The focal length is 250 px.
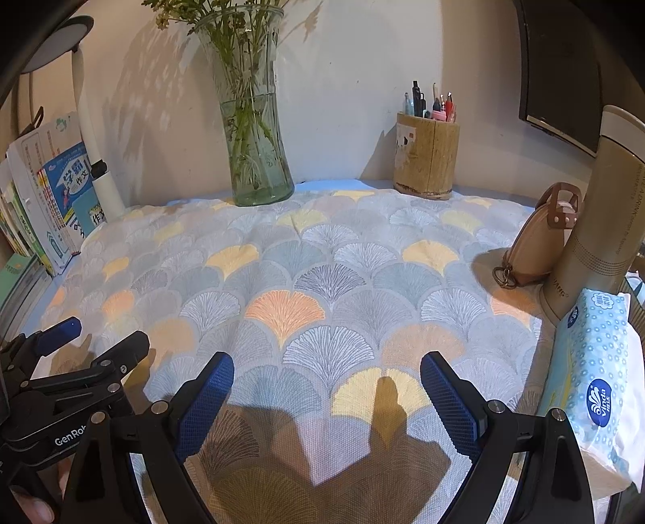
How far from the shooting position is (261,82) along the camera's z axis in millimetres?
230

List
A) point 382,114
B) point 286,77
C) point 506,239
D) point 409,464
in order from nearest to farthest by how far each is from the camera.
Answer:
point 409,464 → point 506,239 → point 286,77 → point 382,114

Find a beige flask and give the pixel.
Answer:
(597, 226)

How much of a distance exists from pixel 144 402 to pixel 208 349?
6.6 cm

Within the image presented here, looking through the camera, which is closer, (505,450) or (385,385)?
(505,450)

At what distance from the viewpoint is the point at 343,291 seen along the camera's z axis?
0.196 meters

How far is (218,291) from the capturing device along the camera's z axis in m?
0.203

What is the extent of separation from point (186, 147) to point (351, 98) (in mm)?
290

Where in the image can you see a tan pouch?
[540,242]

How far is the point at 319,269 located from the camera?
0.705 feet

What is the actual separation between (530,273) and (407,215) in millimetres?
156

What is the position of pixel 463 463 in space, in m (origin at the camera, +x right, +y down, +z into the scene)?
(0.077, 0.098, 0.095)

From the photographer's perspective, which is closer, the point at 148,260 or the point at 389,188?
the point at 148,260

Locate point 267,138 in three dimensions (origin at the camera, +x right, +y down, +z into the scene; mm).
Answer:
(-79, -204, 295)

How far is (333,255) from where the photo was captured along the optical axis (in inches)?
8.95

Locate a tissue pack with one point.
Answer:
(593,363)

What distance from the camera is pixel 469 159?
34.5 cm

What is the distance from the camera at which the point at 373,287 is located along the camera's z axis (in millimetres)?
196

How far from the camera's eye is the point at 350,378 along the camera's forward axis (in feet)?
0.469

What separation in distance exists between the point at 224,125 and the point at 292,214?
0.552ft
